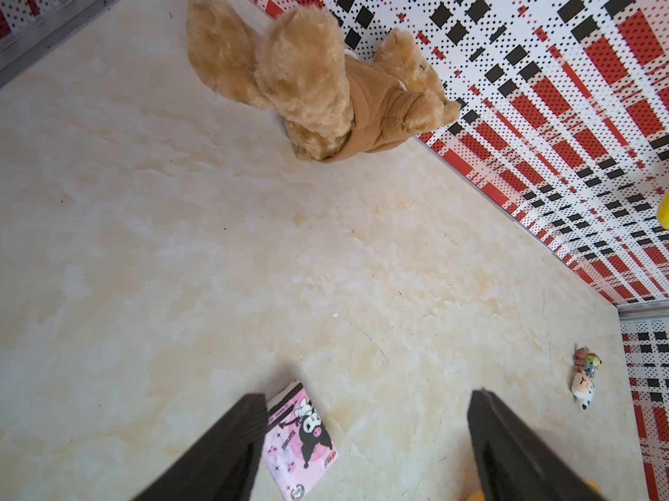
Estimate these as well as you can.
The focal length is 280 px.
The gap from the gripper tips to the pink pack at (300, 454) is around 0.190 metres.
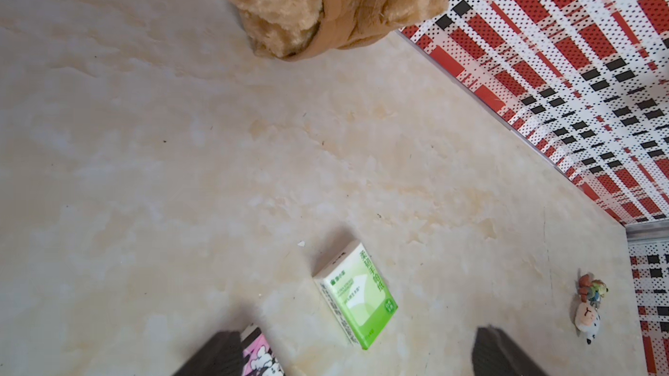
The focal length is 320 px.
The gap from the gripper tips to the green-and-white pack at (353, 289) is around 0.205 metres.
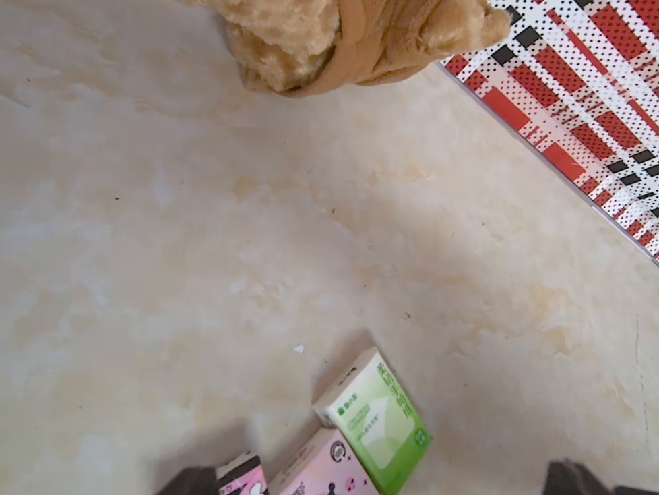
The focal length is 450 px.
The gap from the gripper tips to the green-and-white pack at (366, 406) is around 0.208 metres.
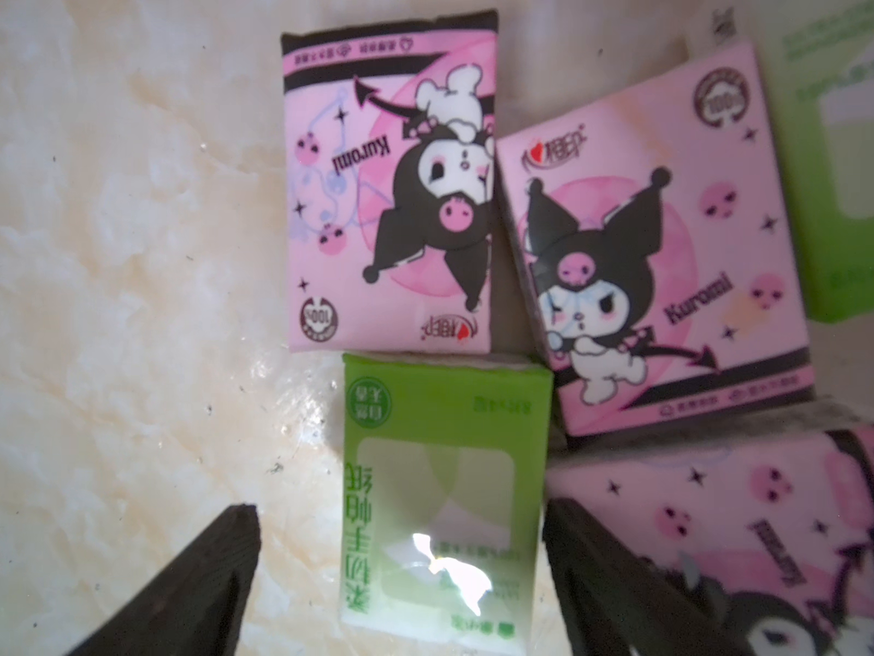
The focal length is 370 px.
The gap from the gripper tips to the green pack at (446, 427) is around 0.030 metres.
